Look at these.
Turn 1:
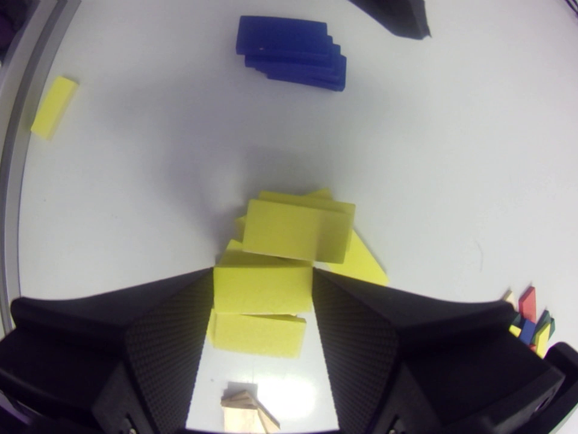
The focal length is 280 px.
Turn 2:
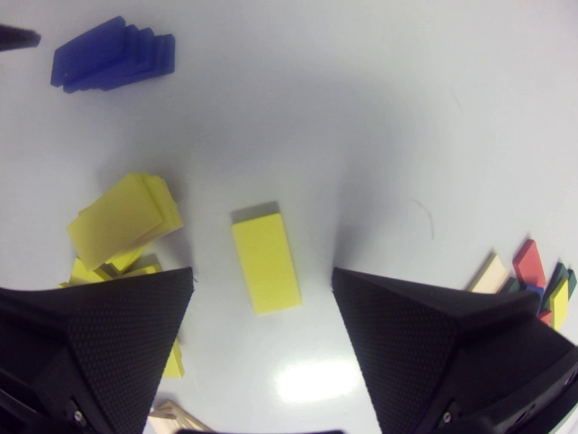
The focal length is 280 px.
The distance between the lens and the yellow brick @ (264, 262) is 11 cm.
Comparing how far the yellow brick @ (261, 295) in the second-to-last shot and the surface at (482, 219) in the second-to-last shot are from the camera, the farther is the surface at (482, 219) in the second-to-last shot.
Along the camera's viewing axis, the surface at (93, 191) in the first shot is 13 cm out.
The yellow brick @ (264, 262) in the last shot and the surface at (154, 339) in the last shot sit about 5 cm from each other.
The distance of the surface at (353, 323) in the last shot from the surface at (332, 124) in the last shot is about 8 cm.
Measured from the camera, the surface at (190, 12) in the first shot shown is 13 cm away.
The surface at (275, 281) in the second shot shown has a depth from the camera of 11 cm.
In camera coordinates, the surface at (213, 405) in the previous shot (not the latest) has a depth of 14 cm.
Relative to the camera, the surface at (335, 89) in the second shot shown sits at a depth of 11 cm.
